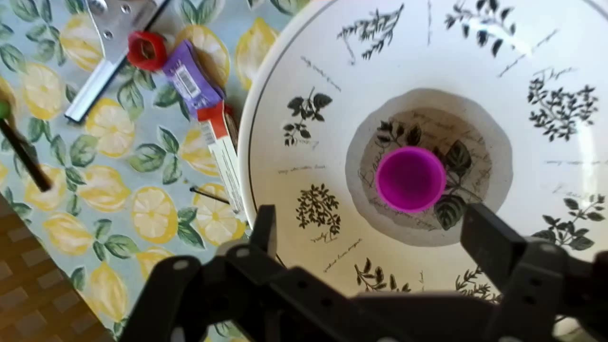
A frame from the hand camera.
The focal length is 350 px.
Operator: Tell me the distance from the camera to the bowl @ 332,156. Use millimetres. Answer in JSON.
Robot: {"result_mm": 353}
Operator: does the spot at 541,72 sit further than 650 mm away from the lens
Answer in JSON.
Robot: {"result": false}
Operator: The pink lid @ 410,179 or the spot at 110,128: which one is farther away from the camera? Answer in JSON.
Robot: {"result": "spot at 110,128"}
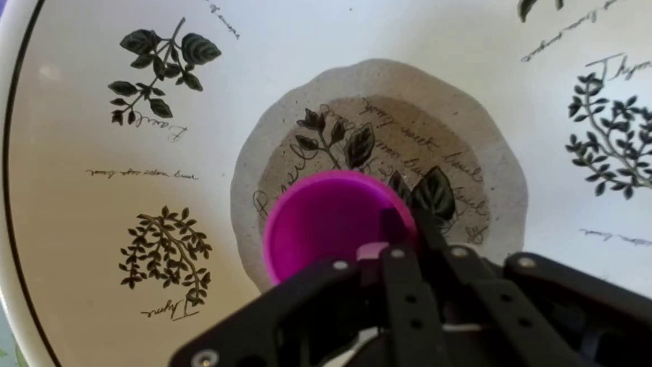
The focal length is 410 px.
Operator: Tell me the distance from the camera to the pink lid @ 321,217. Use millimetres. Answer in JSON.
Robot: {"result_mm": 181}
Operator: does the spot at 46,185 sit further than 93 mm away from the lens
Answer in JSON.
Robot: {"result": true}
